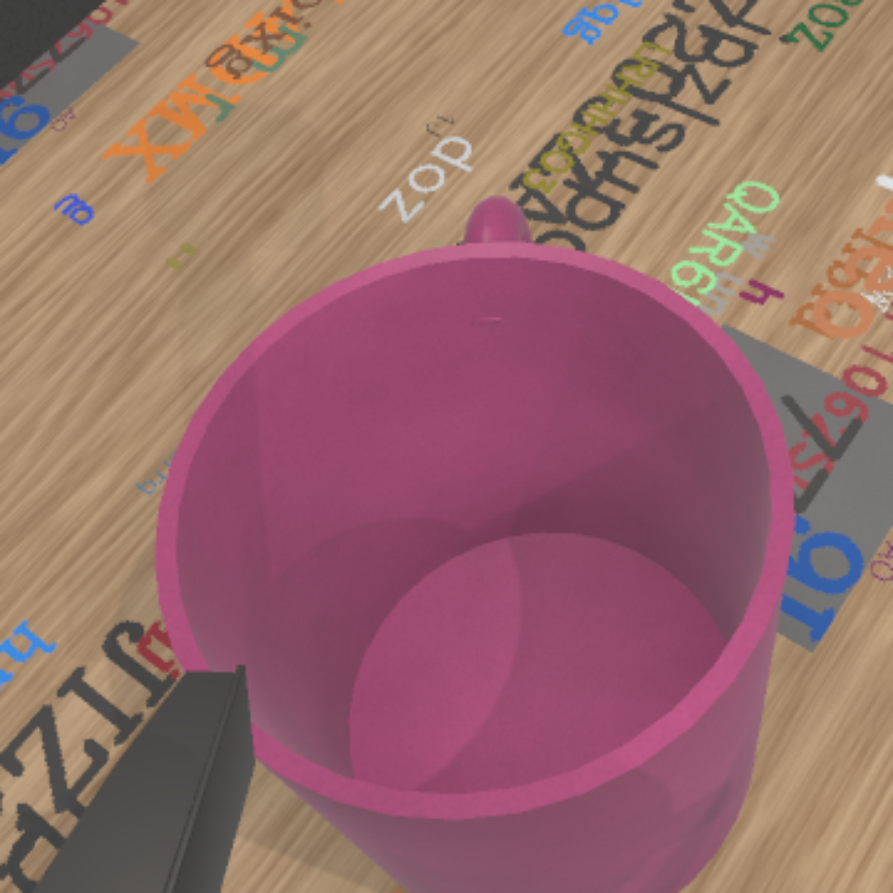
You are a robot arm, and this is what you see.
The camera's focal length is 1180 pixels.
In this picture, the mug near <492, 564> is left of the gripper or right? left
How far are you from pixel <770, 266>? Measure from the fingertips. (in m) 0.205 metres
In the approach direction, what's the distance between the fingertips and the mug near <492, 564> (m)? 0.125 metres
